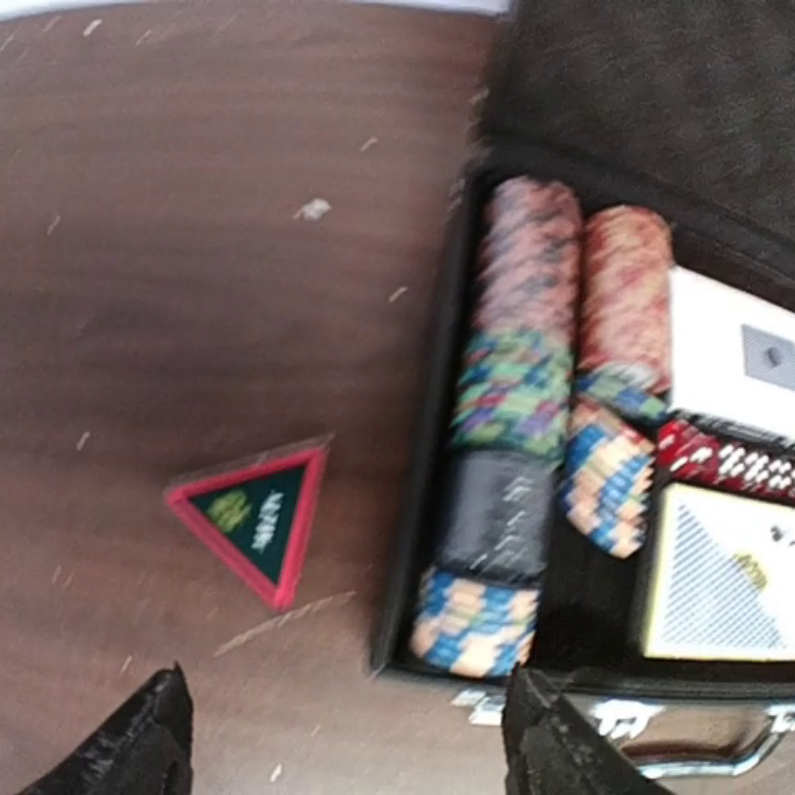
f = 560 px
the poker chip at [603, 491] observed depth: 18 cm.
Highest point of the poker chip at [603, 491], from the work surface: 4 cm.
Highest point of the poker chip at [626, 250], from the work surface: 5 cm.
